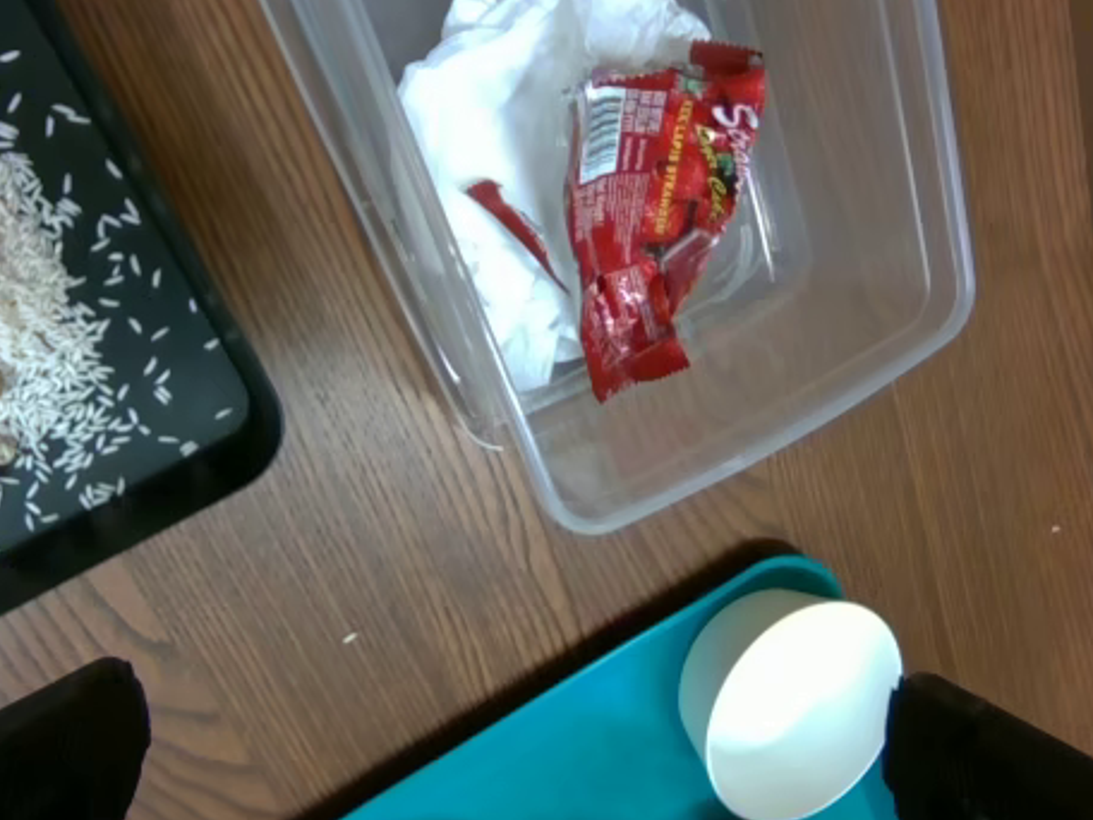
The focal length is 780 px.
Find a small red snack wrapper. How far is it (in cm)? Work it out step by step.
Position in the image: (667, 125)
Opposite edges: (640, 379), (673, 69)
Size in the image = √((673 − 640)² + (379 − 69)²) = 312 px
True size ≈ 11.2 cm
Distance from the camera = focal length × true size ÷ size in the image = 780 × 11.2 ÷ 312 = 28.0 cm
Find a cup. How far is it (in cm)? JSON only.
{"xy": [789, 677], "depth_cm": 37.9}
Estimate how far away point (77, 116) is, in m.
0.260
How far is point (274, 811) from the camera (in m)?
0.347
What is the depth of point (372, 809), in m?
0.357
